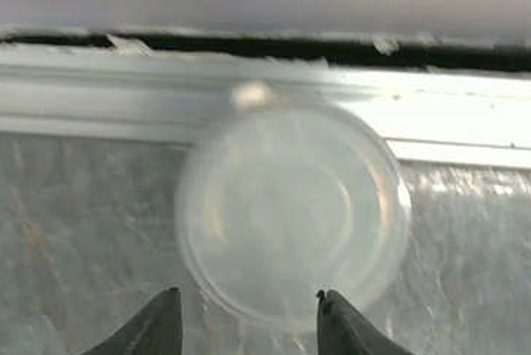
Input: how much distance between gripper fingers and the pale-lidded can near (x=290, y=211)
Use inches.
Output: Approximately 1.2 inches.
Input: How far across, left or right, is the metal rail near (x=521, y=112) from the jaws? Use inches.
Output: Right: 6.2 inches.
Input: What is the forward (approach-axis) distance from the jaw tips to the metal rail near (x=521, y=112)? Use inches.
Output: Approximately 7.4 inches.
